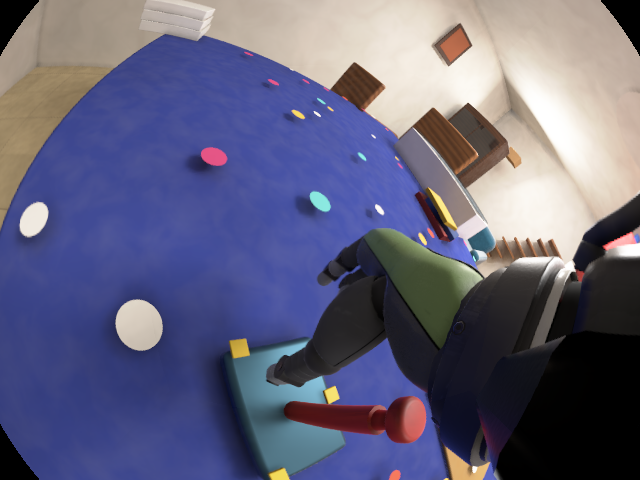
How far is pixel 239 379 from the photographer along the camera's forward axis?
15.4 cm

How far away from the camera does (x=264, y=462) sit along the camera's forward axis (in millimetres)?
117

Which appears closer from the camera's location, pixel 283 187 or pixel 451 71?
pixel 283 187

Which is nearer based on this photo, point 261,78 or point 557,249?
point 261,78

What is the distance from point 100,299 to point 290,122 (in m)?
0.56

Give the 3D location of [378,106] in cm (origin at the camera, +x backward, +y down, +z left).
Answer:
(-260.7, -183.5, -80.4)

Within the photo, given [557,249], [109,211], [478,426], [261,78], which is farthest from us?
[557,249]

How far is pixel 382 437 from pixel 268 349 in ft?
0.73

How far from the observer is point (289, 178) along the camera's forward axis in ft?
1.29

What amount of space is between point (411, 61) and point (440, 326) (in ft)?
10.49

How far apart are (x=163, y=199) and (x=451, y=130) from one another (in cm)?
189.8

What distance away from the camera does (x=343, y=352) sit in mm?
89

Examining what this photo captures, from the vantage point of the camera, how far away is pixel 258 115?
45.6 cm

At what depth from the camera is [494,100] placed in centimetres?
266.6

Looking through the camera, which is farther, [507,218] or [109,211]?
[507,218]

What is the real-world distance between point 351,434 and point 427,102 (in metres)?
3.73

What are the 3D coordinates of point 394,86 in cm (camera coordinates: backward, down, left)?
(-233.8, -202.7, -98.4)

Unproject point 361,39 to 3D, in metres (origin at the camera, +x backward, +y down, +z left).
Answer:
(-1.689, -2.173, -0.450)

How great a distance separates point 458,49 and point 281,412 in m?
3.62

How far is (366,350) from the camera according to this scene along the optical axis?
8.9 cm

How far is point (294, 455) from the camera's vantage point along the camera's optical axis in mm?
134

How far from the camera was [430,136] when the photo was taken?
5.099 ft

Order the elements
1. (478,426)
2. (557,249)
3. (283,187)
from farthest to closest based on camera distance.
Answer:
(557,249) > (283,187) > (478,426)
